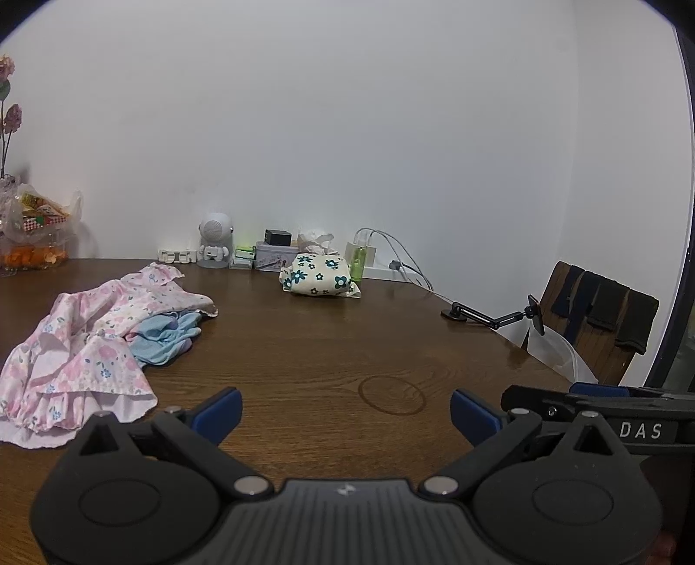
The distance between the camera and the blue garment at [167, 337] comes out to 32 cm.
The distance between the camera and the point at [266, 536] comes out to 4 cm.
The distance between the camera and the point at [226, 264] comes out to 76 cm.
